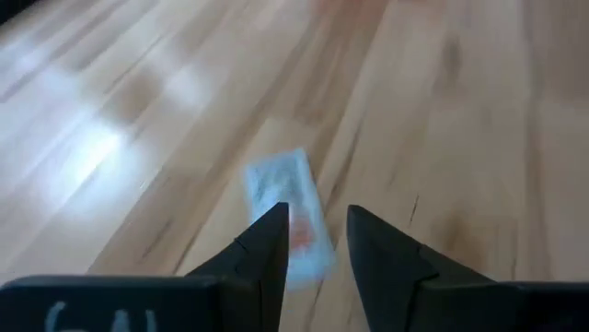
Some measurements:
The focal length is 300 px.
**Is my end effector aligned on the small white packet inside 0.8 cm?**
no

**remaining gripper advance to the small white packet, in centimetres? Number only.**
4.3

